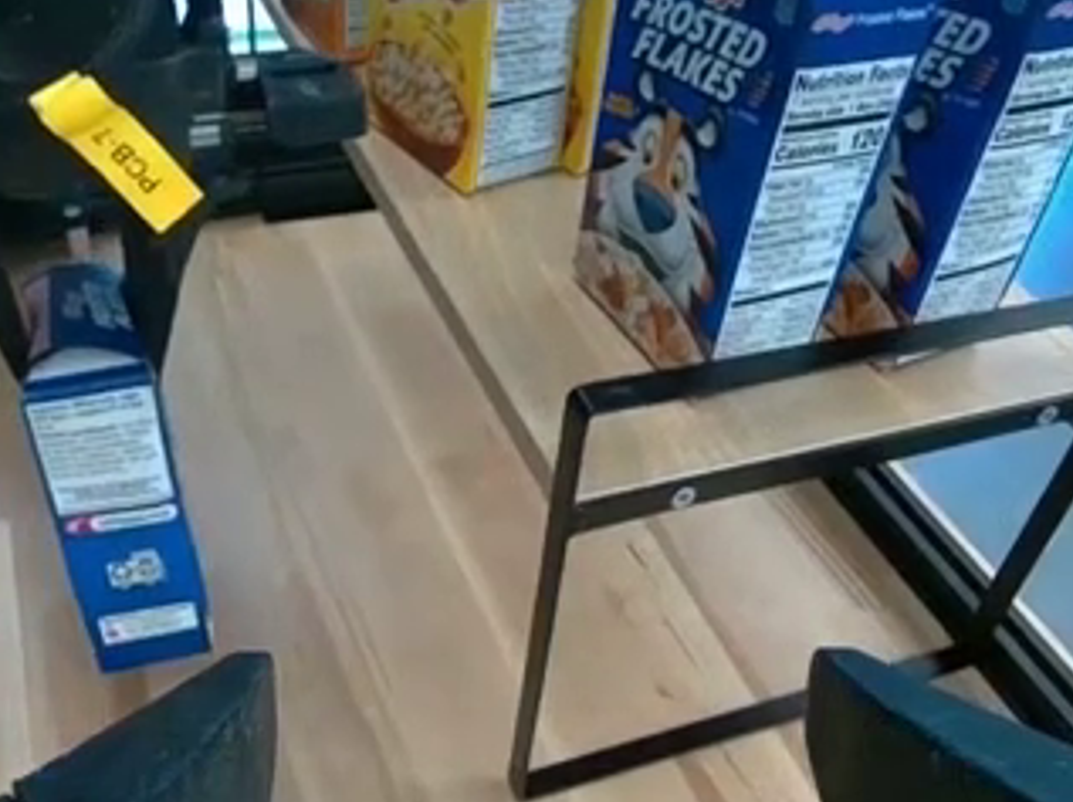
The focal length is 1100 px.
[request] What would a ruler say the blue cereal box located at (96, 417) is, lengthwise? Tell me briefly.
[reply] I'd put the blue cereal box located at (96, 417) at 142 mm.
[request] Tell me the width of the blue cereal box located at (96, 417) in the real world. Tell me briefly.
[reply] Close to 38 mm.
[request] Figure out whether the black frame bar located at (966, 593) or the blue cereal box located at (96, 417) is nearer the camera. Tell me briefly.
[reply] The blue cereal box, I think.
